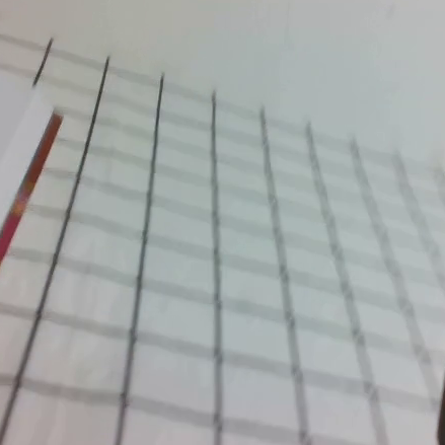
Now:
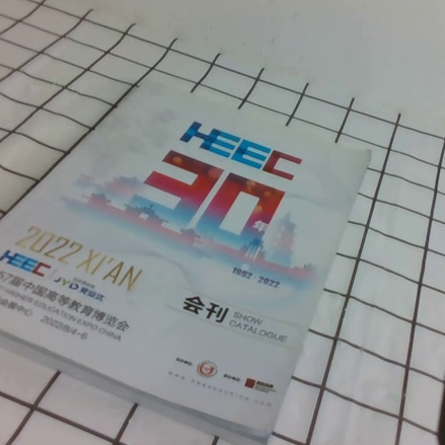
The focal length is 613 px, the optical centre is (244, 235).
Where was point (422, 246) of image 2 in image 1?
[144, 193]
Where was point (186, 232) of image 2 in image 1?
out of view
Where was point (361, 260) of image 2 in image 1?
[72, 211]
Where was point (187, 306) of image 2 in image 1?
out of view
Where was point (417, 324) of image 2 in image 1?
[144, 277]
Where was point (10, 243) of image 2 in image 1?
out of view
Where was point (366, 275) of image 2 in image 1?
[79, 228]
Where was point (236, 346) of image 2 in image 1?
out of view
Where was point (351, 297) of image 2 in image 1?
[60, 255]
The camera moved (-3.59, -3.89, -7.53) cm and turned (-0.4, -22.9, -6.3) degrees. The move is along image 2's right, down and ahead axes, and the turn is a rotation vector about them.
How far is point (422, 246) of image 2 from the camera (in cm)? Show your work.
In image 1: (144, 193)
Lens distortion: small
Without the rotation = (144, 193) rotated by (0.4, 22.9, 6.3) degrees = (398, 191)
Disparity in y = 191 − 246 = -55 px
Pixels from centre = 191 − 235 = -44 px
Depth = (focal length × move down − pixels from centre × move ahead) ÷ disparity = (613 × (-3.89) − (-44) × (-7.53)) ÷ (-55) = (-2384.57 − 331.32) ÷ (-55) = -2715.89 ÷ (-55) = 49.4 cm
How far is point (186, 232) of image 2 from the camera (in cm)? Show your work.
In image 1: out of view, so can't triangulate
Estimated depth ≈ 43.4 cm
